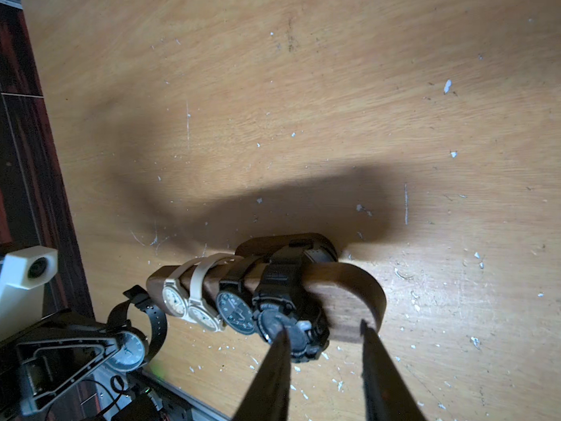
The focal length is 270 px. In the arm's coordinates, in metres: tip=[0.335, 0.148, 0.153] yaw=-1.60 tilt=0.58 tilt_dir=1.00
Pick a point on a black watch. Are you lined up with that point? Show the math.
Black watch: pixel (233, 299)
Where the gripper would land: (407, 229)
Gap right in the image ≈ -0.107 m
Gap up in the image ≈ -0.044 m
Image right, in the arm's axes = (cos(yaw), sin(yaw)) = (cos(-1.60), sin(-1.60)) = (-0.029, -1.000)
Image up, in the arm's axes = (-sin(yaw), cos(yaw)) = (1.000, -0.029)
Move = gap right × image right + gap up × image up = -0.107 × (-0.029, -1.000) + (-0.044) × (1.000, -0.029) = (-0.041, 0.108) m
Goal = tip + move = (0.335, 0.148) + (-0.041, 0.108) = (0.294, 0.256) m
Distance to move = √((-0.041)² + 0.108²) = 0.116 m
Lined up (within 0.02 m)? 0.116 ≥ 0.02, so no
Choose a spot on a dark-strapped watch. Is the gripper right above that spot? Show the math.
Dark-strapped watch: pixel (135, 354)
Where the gripper would land: (407, 229)
Gap right in the image ≈ -0.231 m
Gap up in the image ≈ -0.129 m
Image right, in the arm's axes = (cos(yaw), sin(yaw)) = (cos(-1.60), sin(-1.60)) = (-0.029, -1.000)
Image up, in the arm's axes = (-sin(yaw), cos(yaw)) = (1.000, -0.029)
Move = gap right × image right + gap up × image up = -0.231 × (-0.029, -1.000) + (-0.129) × (1.000, -0.029) = (-0.122, 0.235) m
Goal = tip + move = (0.335, 0.148) + (-0.122, 0.235) = (0.213, 0.383) m
Distance to move = √((-0.122)² + 0.235²) = 0.265 m
Lined up (within 0.02 m)? 0.265 ≥ 0.02, so no
